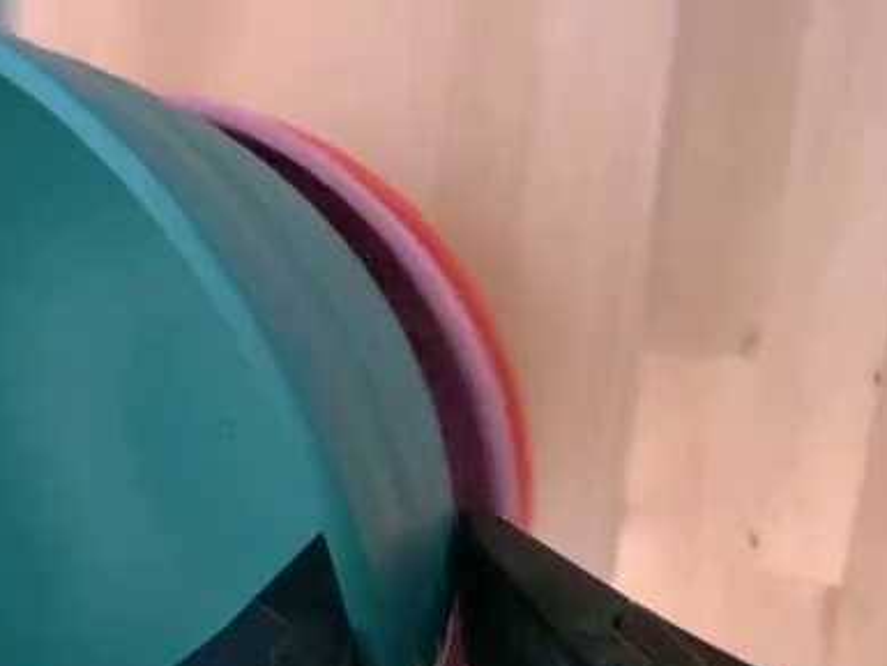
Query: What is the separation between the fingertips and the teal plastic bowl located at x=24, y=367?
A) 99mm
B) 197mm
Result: A)
